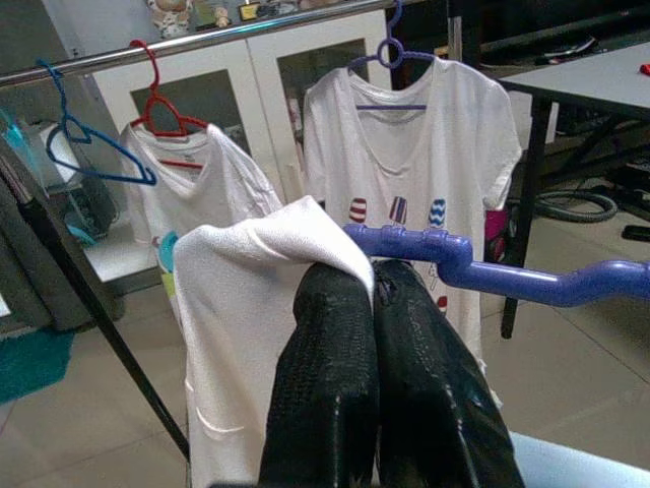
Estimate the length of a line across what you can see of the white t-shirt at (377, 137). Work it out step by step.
True size ≈ 34.2 cm
Edges: (305, 119), (511, 172)
Size in pixels = sqrt((511 - 305)^2 + (172 - 119)^2) = 213 px
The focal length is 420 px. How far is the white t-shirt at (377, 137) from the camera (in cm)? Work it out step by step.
Distance from the camera = focal length * true size / size in pixels = 420 * 34.2 / 213 = 67.4 cm
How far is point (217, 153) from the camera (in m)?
0.569
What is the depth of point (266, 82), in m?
0.984
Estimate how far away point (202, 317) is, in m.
0.129
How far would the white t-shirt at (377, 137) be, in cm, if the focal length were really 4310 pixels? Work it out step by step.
Distance from the camera = focal length * true size / size in pixels = 4310 * 34.2 / 213 = 692.0 cm
